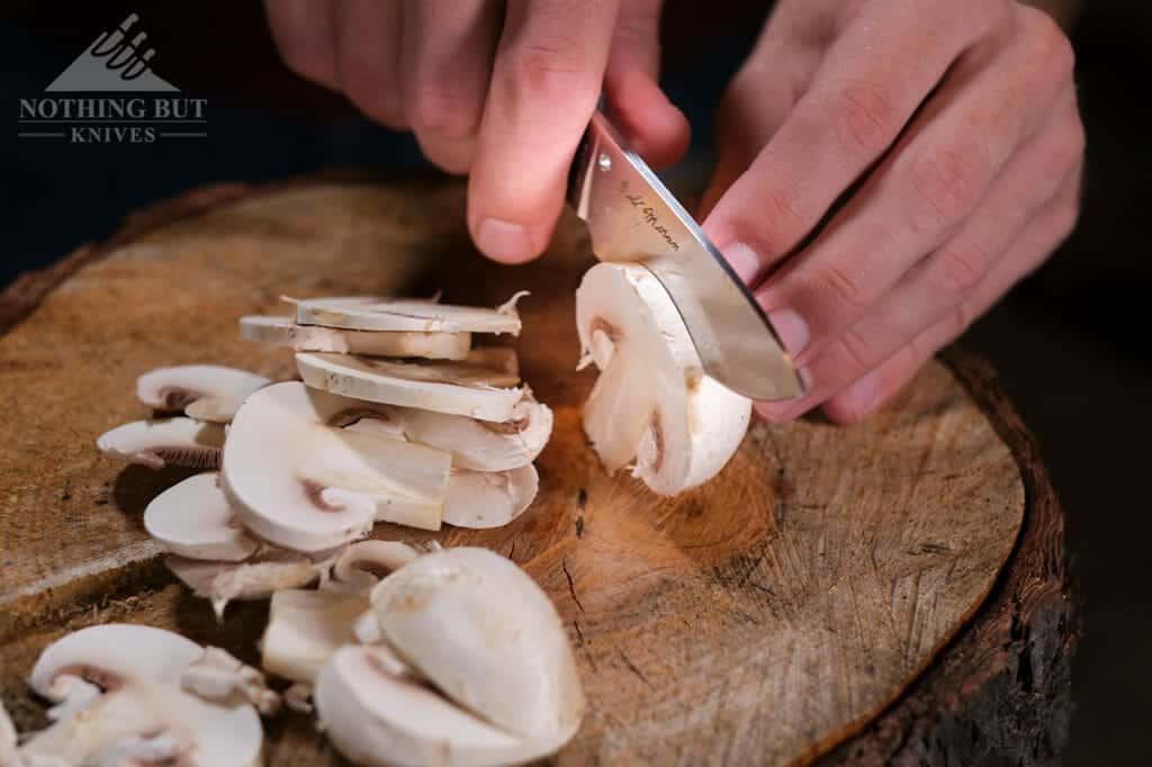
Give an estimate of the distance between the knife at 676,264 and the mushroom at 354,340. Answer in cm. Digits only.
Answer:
8.8
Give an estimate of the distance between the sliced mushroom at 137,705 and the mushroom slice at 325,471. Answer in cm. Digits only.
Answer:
7.2
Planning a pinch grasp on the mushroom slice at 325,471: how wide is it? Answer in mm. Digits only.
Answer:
39
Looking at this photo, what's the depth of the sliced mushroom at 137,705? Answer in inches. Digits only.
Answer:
13.7
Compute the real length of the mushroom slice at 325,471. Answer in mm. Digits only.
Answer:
55
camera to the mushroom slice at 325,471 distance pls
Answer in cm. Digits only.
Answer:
38.4
